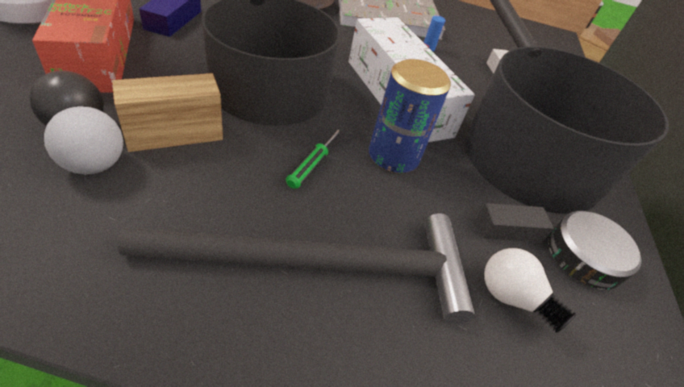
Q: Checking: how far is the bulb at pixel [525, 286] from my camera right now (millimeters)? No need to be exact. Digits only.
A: 368
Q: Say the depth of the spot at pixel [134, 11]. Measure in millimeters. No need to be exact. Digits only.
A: 663
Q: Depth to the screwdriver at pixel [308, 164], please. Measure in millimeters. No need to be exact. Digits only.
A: 464
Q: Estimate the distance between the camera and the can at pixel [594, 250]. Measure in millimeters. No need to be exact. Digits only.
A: 424
